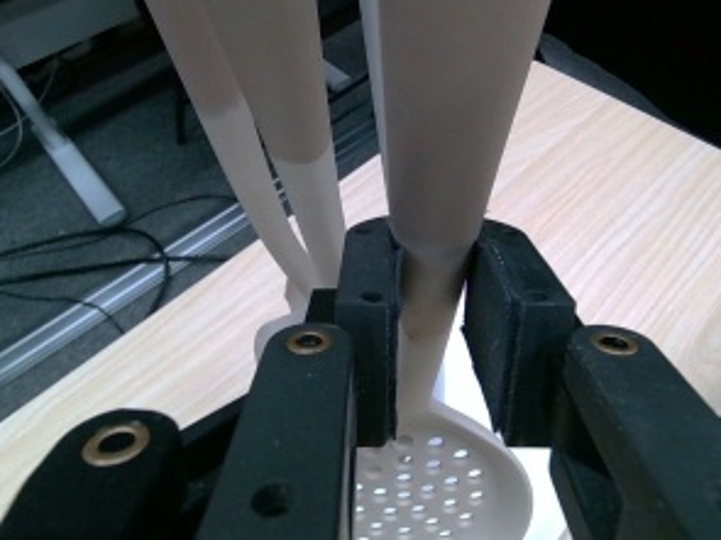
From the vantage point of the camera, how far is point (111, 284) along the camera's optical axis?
1272mm

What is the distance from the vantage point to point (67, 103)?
66.37 inches

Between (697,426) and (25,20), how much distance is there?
64.65 inches

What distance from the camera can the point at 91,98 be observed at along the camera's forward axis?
1688 mm

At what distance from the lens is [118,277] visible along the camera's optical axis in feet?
4.207

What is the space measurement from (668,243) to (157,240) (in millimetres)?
1173

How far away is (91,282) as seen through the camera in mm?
1280

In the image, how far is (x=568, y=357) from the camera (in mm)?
76

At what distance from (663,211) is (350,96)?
3.997 ft

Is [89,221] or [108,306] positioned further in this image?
[89,221]

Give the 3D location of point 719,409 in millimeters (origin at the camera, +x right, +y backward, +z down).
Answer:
(260, -366, 101)

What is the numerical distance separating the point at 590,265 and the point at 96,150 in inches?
58.64

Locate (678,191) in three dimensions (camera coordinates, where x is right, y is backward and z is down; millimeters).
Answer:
(304, -483, -75)

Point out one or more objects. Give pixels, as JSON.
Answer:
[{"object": "spoon handle", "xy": [428, 301]}, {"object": "perforated bowl", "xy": [433, 489]}]

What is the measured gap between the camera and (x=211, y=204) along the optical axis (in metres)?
1.387

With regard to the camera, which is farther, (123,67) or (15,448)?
(123,67)

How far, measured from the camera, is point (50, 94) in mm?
1669

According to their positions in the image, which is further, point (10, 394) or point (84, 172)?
point (84, 172)
